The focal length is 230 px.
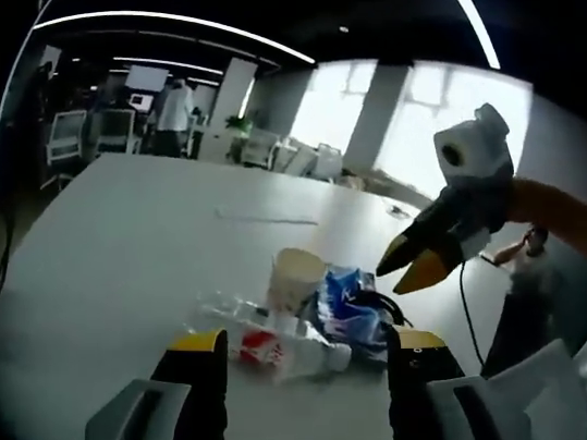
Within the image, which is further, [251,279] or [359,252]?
[359,252]

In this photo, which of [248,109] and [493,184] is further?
[248,109]

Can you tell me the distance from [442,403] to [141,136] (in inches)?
122.28

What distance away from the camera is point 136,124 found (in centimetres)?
207.0

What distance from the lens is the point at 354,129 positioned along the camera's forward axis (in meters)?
3.10

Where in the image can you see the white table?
(94, 248)

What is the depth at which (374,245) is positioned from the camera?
65.2 centimetres

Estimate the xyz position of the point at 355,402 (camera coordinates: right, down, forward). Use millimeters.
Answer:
(66, 197, 185)

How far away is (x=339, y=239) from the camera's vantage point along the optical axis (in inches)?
24.17

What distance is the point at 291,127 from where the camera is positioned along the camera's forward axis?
4.41 metres

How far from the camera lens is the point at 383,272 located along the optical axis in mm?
212

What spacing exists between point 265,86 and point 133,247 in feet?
20.00

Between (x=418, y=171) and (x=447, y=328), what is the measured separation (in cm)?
246.1

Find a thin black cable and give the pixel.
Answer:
(390, 306)

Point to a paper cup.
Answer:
(295, 276)

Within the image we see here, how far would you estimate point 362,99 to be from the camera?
306.4 cm

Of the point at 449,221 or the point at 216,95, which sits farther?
the point at 216,95

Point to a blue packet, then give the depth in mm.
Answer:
(350, 303), 308 mm

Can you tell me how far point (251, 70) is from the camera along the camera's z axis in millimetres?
4764

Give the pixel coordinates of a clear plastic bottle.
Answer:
(257,341)

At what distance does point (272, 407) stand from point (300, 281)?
0.457 ft

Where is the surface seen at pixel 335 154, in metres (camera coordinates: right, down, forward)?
(0.483, -0.761, 2.541)
